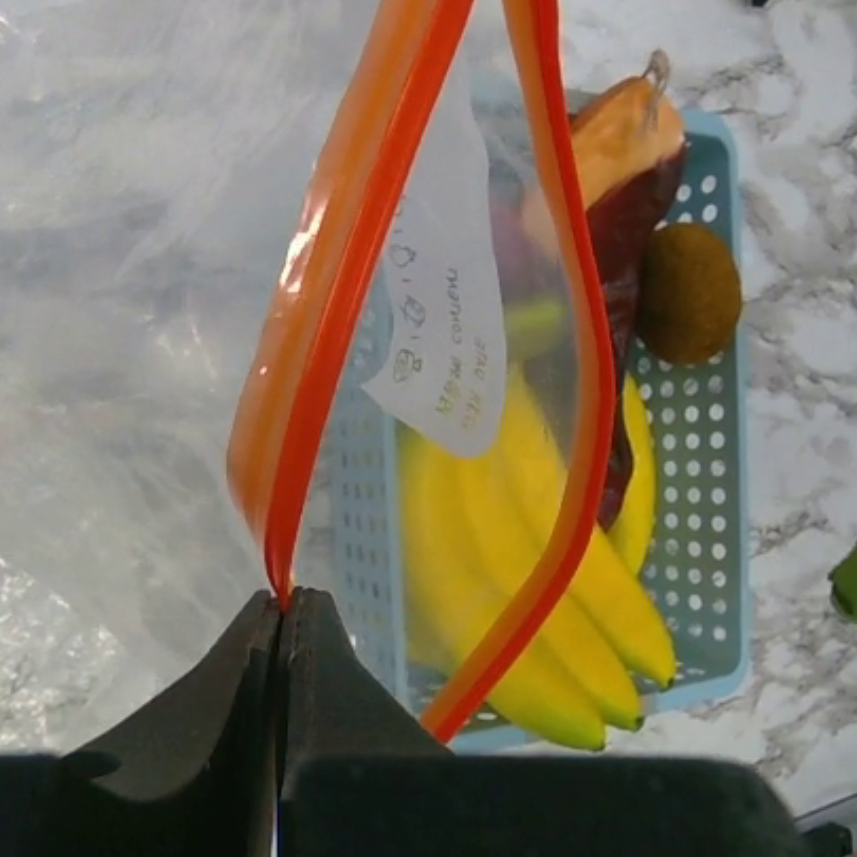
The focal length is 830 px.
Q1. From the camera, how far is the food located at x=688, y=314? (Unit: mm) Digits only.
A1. 404

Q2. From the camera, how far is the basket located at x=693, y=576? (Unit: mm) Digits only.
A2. 460

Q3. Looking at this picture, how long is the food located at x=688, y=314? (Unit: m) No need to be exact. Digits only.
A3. 0.07

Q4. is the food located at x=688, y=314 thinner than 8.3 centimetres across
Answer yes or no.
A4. yes

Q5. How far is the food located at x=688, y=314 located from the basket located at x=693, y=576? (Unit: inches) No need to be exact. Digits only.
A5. 6

